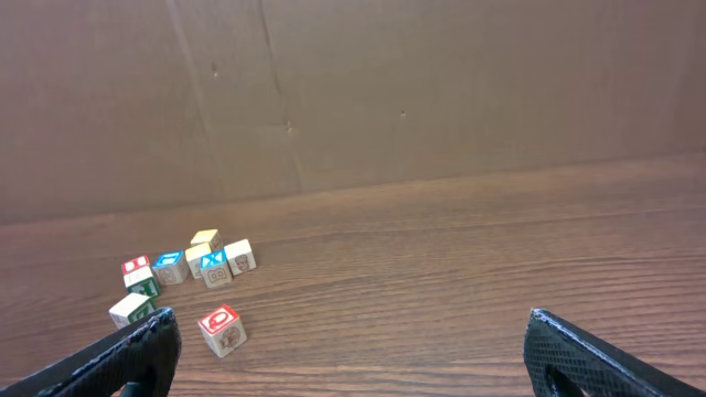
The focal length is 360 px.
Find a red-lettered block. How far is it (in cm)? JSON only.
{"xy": [222, 324], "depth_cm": 33.3}
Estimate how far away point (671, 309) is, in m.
0.31
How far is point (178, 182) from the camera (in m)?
0.67
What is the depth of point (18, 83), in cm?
61.8
